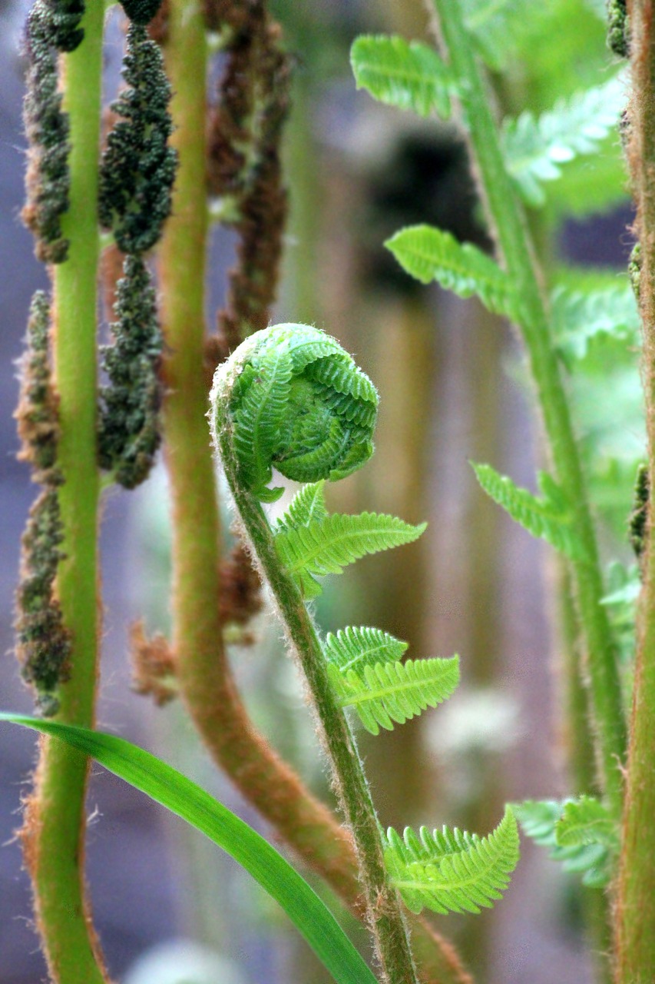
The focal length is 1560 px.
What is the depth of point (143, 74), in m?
0.294
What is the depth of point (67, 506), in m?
0.304
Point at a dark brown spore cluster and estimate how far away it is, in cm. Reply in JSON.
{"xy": [133, 238], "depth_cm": 30.3}
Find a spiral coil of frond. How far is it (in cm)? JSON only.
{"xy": [295, 407], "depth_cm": 25.9}
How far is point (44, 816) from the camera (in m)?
0.297
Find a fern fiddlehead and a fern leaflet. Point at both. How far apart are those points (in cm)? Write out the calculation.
Fern fiddlehead: at (353, 664), depth: about 27.5 cm
Fern leaflet: at (339, 544), depth: about 27.0 cm
Offset in the image plane: about 2.1 cm
Depth offset = 27.5 - 27.0 = 0.5 cm
Straight-line distance = sqrt(offset in the image plane^2 + depth offset^2) = sqrt(2.1^2 + 0.5^2) = 2.2 cm
